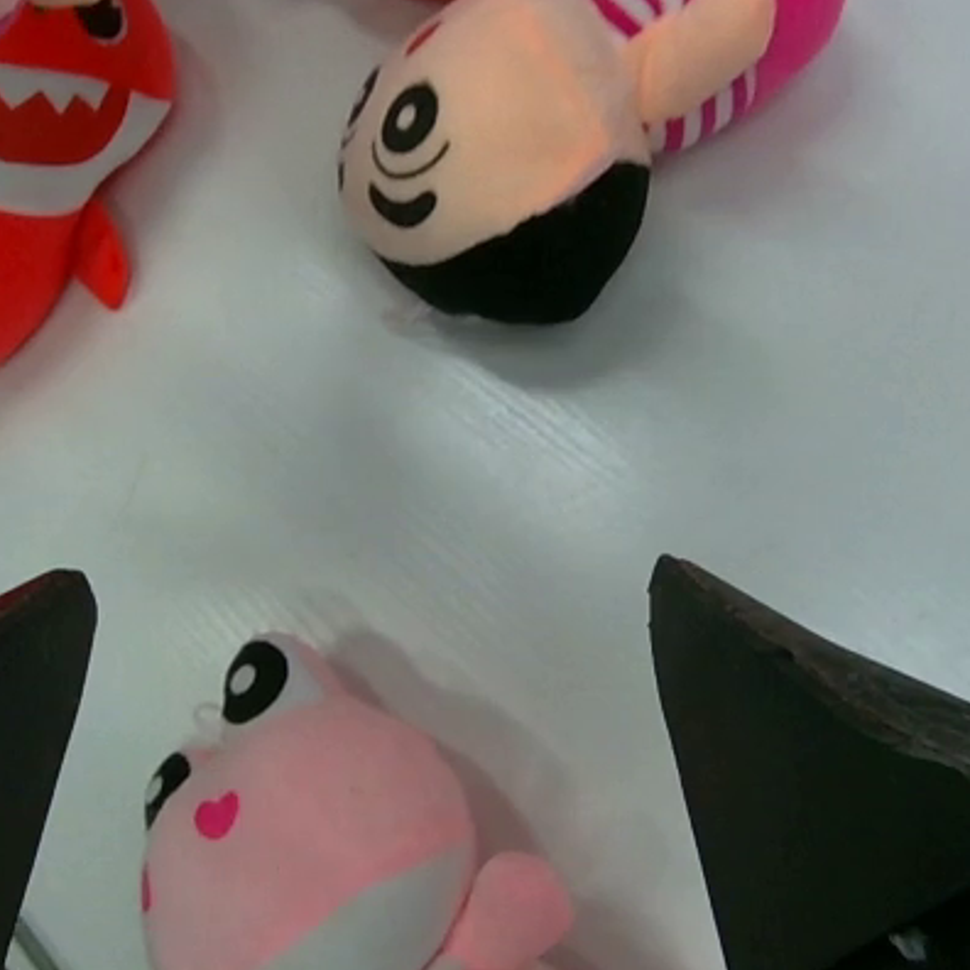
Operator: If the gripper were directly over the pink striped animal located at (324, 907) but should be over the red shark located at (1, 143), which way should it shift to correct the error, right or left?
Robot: Left.
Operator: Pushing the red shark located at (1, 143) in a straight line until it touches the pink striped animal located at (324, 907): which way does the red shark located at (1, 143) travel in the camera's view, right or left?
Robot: Right.
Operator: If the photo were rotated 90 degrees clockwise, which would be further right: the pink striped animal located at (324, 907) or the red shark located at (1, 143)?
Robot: The red shark.
